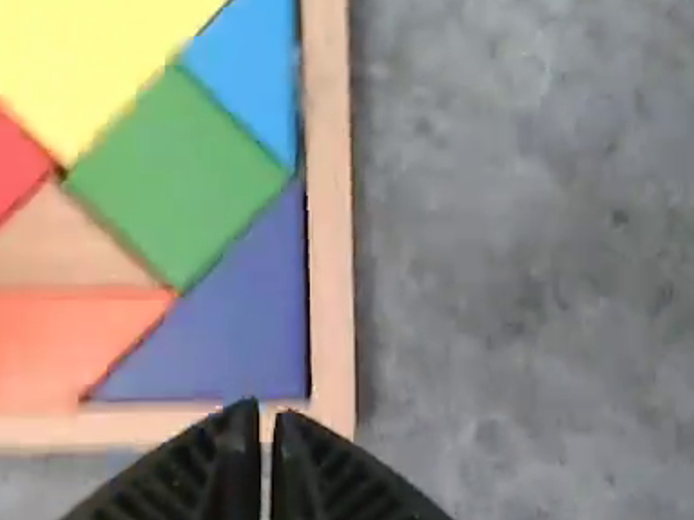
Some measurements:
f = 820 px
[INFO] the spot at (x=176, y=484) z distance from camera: 108 mm
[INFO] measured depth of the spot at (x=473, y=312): 192 mm
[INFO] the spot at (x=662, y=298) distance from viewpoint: 192 mm
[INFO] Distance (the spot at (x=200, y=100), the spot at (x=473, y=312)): 78 mm
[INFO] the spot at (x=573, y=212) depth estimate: 191 mm
